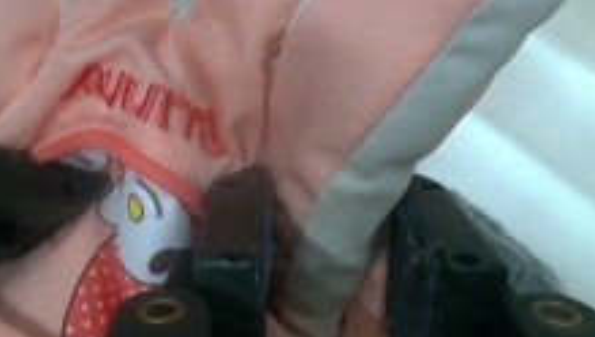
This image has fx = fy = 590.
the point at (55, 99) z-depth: 82 millimeters
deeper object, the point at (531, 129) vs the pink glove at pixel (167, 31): the point at (531, 129)
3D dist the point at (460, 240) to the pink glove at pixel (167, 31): 50 millimeters
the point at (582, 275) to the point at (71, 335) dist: 188 millimeters
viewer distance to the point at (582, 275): 212 millimeters
